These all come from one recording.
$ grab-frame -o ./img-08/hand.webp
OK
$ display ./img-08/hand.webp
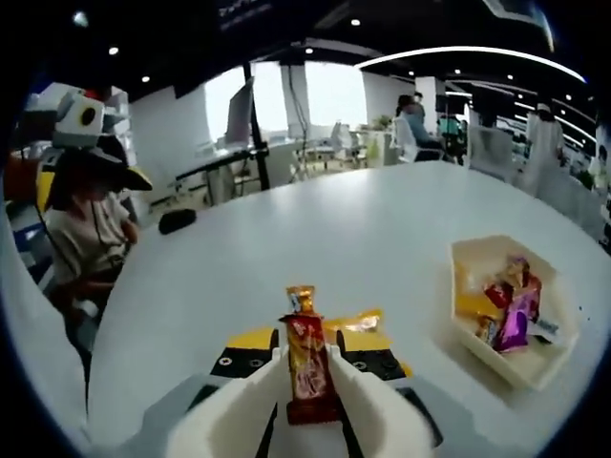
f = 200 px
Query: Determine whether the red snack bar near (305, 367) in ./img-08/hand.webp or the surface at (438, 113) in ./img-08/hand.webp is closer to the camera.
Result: the red snack bar near (305, 367) in ./img-08/hand.webp
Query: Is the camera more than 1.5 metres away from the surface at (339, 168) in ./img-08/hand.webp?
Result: yes
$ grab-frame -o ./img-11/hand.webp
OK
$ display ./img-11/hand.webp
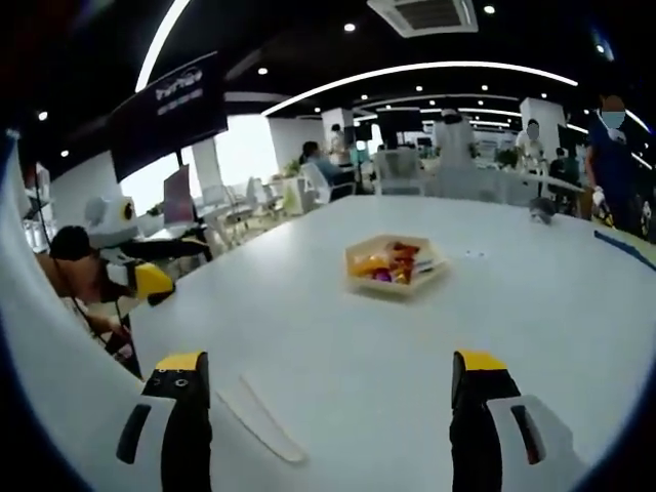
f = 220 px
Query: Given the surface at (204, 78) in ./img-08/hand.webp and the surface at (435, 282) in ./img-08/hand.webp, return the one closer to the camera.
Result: the surface at (435, 282) in ./img-08/hand.webp
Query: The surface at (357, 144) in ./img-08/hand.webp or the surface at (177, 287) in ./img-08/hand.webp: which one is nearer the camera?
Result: the surface at (177, 287) in ./img-08/hand.webp
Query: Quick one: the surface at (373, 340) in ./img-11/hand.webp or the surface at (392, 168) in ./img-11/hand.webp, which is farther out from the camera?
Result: the surface at (392, 168) in ./img-11/hand.webp
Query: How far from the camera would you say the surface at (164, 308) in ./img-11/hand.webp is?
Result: 0.4 metres
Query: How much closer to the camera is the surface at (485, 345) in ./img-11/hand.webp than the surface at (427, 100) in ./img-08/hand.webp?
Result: 3.8 metres
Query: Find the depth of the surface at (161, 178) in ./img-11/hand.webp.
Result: 3.1 metres
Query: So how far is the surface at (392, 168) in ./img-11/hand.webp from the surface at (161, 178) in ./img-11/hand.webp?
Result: 4.1 metres
